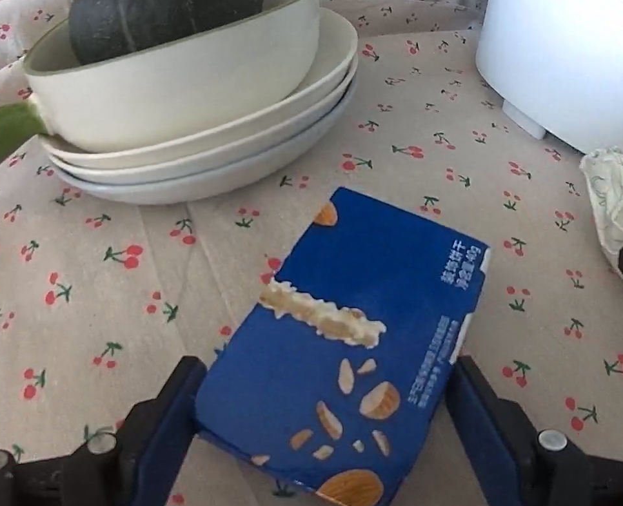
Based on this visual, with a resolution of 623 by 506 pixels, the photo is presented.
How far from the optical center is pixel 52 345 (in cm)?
12.6

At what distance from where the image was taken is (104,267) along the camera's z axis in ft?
0.488

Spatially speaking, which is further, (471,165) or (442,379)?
(471,165)

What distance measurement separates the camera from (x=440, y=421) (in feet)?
0.385

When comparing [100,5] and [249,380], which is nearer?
[249,380]

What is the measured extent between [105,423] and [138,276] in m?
0.060

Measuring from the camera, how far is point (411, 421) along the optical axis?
0.294 feet

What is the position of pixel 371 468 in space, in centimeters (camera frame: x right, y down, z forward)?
(1.4, 5.1, 8.4)

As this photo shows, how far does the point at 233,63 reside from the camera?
129mm

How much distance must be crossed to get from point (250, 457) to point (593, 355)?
0.134m

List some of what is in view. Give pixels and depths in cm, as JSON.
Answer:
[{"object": "stacked dishes", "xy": [213, 139], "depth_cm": 13.5}, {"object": "blue snack box", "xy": [355, 345], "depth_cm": 10.2}]

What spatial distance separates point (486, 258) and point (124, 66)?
5.36 inches

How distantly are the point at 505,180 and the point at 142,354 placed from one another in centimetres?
19.2

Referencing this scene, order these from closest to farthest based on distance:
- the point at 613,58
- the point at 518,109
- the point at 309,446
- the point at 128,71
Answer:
the point at 309,446 < the point at 128,71 < the point at 613,58 < the point at 518,109

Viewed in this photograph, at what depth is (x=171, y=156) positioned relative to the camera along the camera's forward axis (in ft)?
0.444

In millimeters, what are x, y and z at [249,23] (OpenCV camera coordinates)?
(-22, -81, 122)

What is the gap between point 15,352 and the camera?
0.122 m

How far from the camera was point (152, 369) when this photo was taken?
0.411 ft
